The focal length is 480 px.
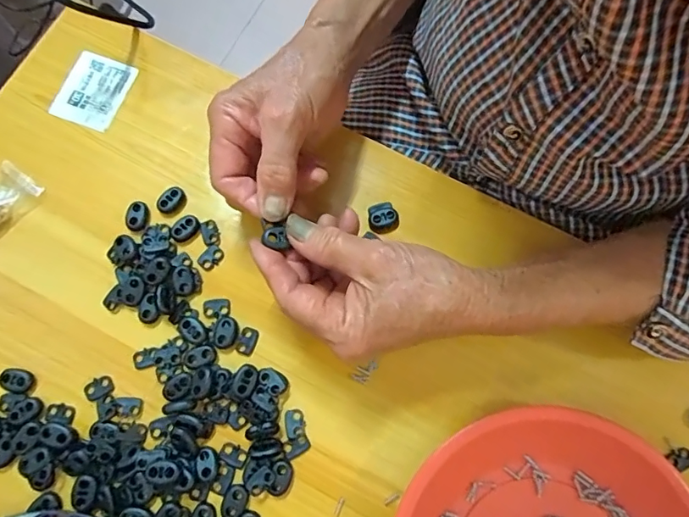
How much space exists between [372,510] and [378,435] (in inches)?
1.79

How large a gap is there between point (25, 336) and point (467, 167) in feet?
1.105

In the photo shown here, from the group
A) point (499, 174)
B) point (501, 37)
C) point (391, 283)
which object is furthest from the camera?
point (499, 174)

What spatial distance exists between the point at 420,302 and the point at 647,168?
14.7 cm

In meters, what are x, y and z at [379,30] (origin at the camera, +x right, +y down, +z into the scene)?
(0.025, -0.163, 0.342)

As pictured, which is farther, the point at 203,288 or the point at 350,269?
the point at 203,288

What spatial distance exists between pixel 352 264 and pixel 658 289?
0.179 meters

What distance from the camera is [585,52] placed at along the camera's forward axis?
254 millimetres

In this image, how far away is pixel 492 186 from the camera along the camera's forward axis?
1.191 feet

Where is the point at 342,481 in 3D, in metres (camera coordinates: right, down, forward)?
(-0.001, 0.145, 0.311)

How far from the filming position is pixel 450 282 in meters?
0.260

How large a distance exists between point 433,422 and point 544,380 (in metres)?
0.080

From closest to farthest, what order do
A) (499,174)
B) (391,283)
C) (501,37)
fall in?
(391,283) → (501,37) → (499,174)

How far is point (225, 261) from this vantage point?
347mm

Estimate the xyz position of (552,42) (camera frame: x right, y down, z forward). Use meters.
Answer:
(0.117, -0.122, 0.268)

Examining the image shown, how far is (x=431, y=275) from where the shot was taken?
0.852 feet

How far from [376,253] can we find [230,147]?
0.373ft

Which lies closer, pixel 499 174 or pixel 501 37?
pixel 501 37

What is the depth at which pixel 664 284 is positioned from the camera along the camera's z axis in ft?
0.908

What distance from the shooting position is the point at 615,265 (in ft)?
0.928

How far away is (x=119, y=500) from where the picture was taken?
0.989ft

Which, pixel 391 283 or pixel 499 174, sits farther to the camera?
pixel 499 174

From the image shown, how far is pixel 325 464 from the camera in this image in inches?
12.36
